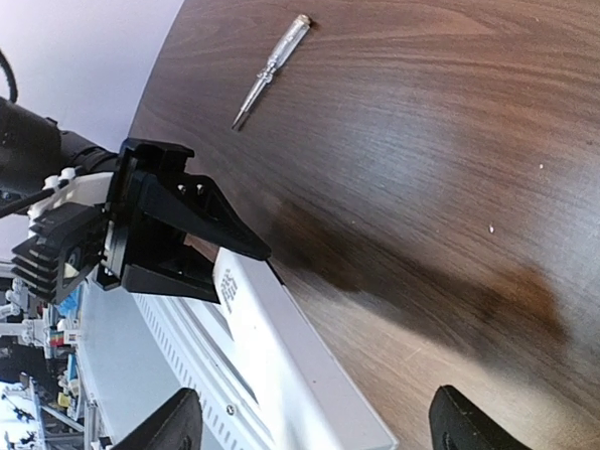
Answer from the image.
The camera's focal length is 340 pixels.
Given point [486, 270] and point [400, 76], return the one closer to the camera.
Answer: Between point [400, 76] and point [486, 270], the nearer to the camera turns out to be point [486, 270].
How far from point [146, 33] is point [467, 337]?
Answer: From point [467, 337] to point [146, 33] it is 0.721 m.
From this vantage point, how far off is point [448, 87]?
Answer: The depth of point [448, 87] is 0.182 m.
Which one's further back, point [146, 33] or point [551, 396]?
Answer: Given point [146, 33] and point [551, 396], the farther one from the lens is point [146, 33].
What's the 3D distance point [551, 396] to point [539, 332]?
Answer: Between point [551, 396] and point [539, 332], the distance is 0.034 m.
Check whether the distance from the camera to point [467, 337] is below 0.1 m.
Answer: no
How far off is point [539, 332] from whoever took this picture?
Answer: Looking through the camera, point [539, 332] is about 0.132 m away.
